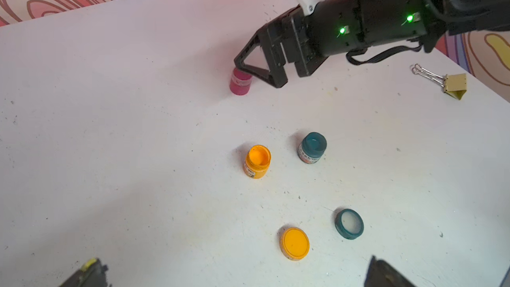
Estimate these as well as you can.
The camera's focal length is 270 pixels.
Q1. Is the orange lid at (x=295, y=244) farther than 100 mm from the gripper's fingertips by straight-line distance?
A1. yes

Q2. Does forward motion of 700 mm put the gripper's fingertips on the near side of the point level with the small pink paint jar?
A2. no

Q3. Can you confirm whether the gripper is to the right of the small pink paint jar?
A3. no

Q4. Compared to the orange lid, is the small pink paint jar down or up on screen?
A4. up

